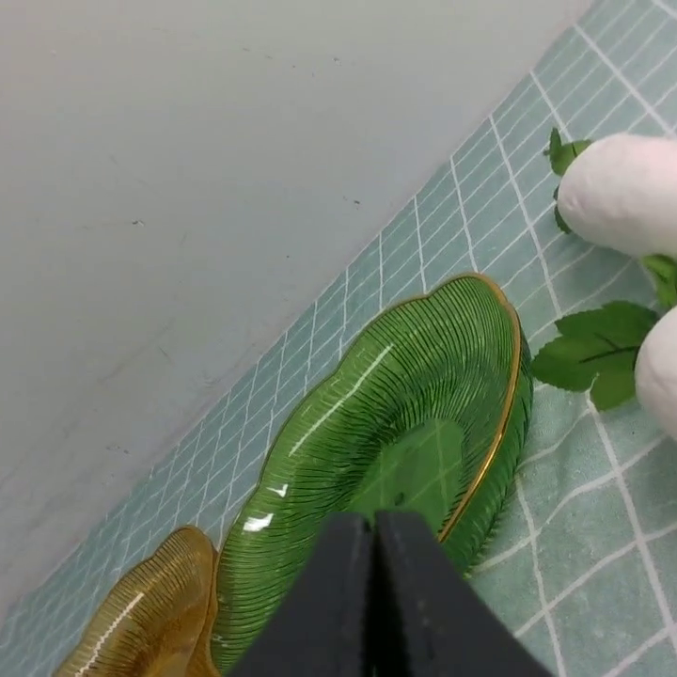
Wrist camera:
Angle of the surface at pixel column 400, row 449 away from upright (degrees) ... 90
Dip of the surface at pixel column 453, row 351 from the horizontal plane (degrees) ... 24
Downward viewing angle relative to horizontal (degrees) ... 18
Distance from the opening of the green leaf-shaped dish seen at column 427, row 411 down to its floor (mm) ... 38
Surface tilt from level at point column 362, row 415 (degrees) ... 59
